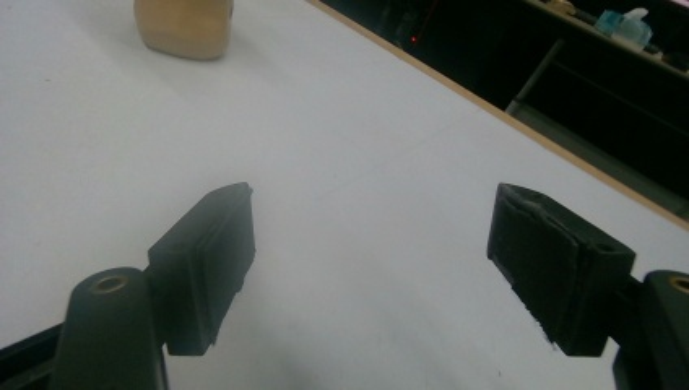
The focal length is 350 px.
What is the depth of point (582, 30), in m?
0.912
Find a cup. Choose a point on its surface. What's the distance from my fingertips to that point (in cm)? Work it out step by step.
Where the fingertips would meet: at (371, 215), depth ≈ 11.2 cm
Cup: at (186, 28), depth ≈ 25.3 cm
Ahead = object depth - fingertip depth = 25.3 - 11.2 = 14.1 cm
Right of the fingertips ≈ -12.3 cm
Down from the fingertips ≈ -12.6 cm
Straight-line distance = √(ahead² + right² + down²) = √(14.1² + (-12.3)² + (-12.6)²) = 22.6 cm
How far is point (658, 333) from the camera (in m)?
0.055
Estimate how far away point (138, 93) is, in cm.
22.0
